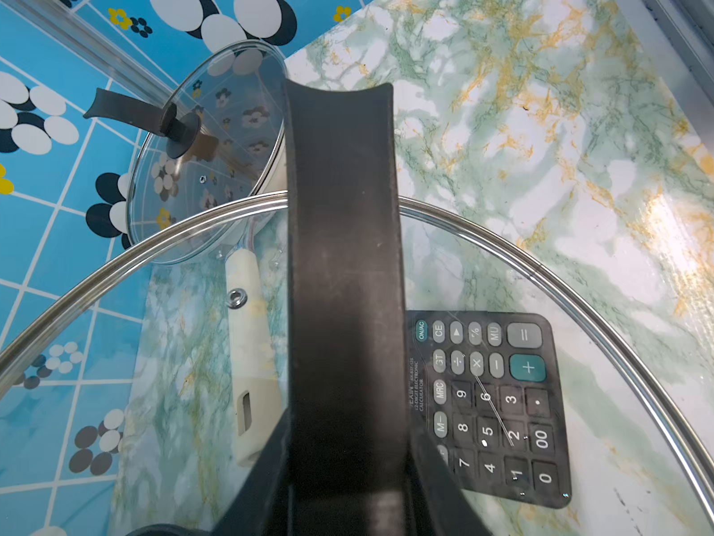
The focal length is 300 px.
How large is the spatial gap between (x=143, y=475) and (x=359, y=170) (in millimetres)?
522

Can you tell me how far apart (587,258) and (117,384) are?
61.8cm

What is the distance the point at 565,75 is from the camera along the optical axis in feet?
0.94

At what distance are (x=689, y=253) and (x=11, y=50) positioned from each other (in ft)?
2.66

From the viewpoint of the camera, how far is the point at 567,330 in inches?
9.42

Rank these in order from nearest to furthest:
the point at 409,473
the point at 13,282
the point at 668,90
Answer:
the point at 409,473
the point at 668,90
the point at 13,282

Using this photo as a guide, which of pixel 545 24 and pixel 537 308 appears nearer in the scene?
pixel 537 308

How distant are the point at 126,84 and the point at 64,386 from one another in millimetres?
502

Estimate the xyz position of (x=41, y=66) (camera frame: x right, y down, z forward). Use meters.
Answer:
(-0.489, -0.291, 0.425)

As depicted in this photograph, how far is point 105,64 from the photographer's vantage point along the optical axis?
0.50 meters

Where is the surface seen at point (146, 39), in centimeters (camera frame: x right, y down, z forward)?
(-38.7, -39.1, 51.0)

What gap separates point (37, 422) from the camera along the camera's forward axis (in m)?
0.37

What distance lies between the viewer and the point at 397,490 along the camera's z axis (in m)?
0.08

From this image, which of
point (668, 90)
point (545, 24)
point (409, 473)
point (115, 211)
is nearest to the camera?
point (409, 473)

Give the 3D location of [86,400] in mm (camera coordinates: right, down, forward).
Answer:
(-387, 177, 421)

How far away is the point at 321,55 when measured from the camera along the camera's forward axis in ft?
1.51

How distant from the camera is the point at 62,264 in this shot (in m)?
0.42

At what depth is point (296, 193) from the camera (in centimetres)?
8.9

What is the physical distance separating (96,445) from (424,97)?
626mm

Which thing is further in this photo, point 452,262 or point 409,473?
point 452,262

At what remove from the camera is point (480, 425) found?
0.23 meters

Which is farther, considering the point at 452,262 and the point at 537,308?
the point at 452,262

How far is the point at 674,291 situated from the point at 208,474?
47.3 cm
